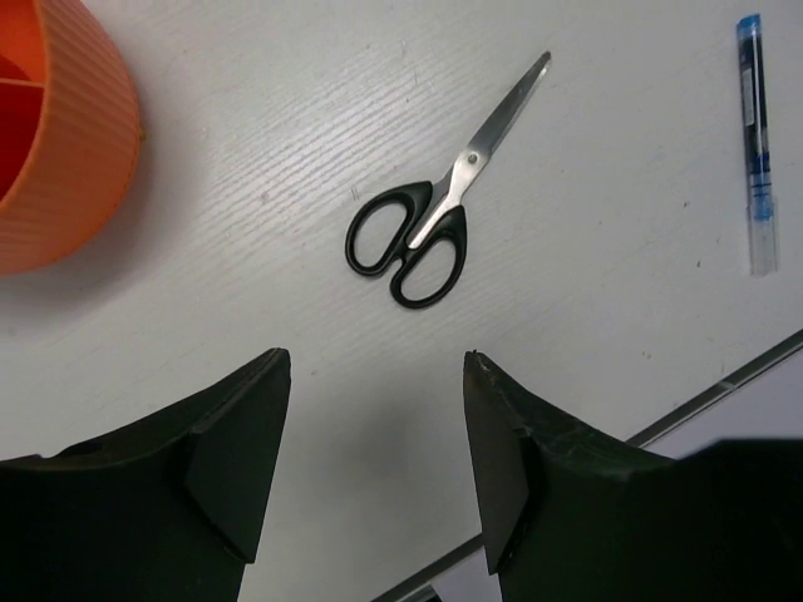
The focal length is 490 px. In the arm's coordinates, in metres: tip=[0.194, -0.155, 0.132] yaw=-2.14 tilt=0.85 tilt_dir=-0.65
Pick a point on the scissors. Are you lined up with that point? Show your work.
Scissors: pixel (424, 231)
Where the gripper would land if lowered vertically: (362, 328)
Error right in the image ~ 0.032 m
Error up in the image ~ 0.052 m
Image right, in the arm's axes = (cos(yaw), sin(yaw)) = (cos(-2.14), sin(-2.14)) = (-0.539, -0.842)
Image up, in the arm's axes = (-sin(yaw), cos(yaw)) = (0.842, -0.539)
Move = error right * image right + error up * image up = 0.032 * (-0.539, -0.842) + 0.052 * (0.842, -0.539) = (0.027, -0.055) m
Target = tip + move = (0.194, -0.155) + (0.027, -0.055) = (0.221, -0.210) m
Distance to move = sqrt(0.027**2 + (-0.055)**2) = 0.061 m
Lined up (within 0.02 m)? 0.061 >= 0.02, so no
